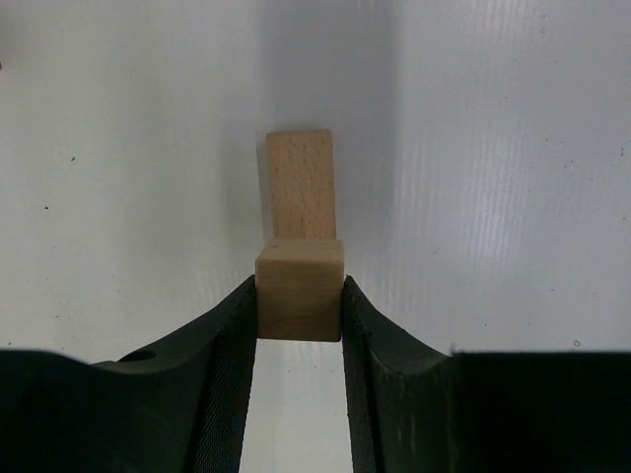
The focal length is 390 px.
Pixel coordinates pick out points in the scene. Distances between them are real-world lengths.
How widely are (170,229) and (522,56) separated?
0.623 feet

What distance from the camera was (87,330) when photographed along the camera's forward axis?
21.4 centimetres

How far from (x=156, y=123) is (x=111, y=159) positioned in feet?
0.095

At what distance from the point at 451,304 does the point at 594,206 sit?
0.088 meters

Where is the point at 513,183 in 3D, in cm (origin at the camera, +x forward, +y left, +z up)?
(19.4, -9.9, 2.8)

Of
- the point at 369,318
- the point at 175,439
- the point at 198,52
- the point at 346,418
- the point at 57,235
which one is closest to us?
the point at 175,439

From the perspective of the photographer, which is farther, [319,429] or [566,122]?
[319,429]

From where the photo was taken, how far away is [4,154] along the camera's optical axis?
7.45 inches

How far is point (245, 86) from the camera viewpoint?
181mm

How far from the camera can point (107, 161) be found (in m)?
0.190

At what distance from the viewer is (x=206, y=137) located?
0.187 m

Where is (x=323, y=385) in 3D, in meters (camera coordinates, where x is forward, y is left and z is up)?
(0.224, -0.005, -0.084)

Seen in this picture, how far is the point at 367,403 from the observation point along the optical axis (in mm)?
70

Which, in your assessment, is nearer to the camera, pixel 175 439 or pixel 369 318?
pixel 175 439

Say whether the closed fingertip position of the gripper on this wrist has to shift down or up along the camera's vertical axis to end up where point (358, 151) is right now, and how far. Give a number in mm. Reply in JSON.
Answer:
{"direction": "up", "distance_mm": 60}

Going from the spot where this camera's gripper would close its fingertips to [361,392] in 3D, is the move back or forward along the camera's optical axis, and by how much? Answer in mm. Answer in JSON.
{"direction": "back", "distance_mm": 66}

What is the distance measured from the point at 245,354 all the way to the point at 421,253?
11.9cm

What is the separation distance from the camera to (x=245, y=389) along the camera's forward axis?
11.9cm

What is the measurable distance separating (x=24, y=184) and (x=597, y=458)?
239mm

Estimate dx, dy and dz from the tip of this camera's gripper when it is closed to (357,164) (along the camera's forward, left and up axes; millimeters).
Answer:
(41, -27, 54)

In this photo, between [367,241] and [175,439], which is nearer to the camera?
[175,439]

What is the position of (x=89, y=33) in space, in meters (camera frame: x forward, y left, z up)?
(0.175, 0.103, 0.095)

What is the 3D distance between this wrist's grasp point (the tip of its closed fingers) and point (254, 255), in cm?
6.0

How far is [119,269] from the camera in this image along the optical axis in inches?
8.07

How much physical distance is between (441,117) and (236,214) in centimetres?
11.1

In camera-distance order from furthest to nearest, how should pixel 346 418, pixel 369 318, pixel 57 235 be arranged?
pixel 346 418
pixel 57 235
pixel 369 318

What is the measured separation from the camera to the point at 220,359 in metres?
0.089
